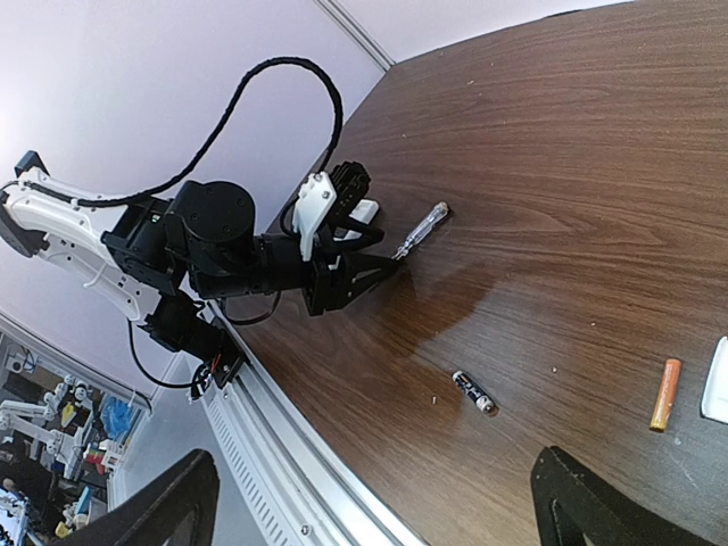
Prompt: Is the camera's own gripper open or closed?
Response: The gripper is open.

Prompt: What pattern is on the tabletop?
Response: dark brown wood grain

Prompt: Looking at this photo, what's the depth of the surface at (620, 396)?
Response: About 0.199m.

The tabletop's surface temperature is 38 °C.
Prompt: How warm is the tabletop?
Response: 38 °C

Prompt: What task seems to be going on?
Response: picking up a screwdriver

